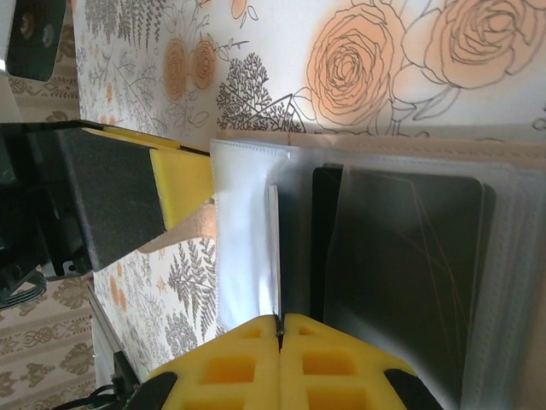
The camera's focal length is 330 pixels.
I'd like the distance from the camera to pixel (460, 393).
Answer: Approx. 9.0 cm
I'd like the distance from the camera to the dark credit card at (401, 256).
Answer: Approx. 9.9 cm
I'd like the distance from the camera to pixel (49, 222).
Answer: Approx. 13.9 cm
I'd like the distance from the camera to pixel (42, 102).
Answer: Approx. 51.3 cm
I'd like the distance from the camera to pixel (253, 220).
Answer: Approx. 14.4 cm
I'd like the distance from the camera to pixel (342, 222).
Answer: Approx. 11.4 cm
